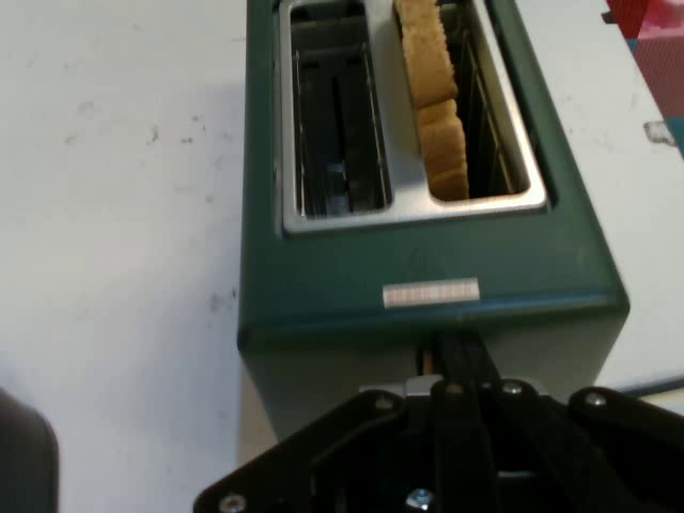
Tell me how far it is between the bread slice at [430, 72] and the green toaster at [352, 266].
7 cm or so.
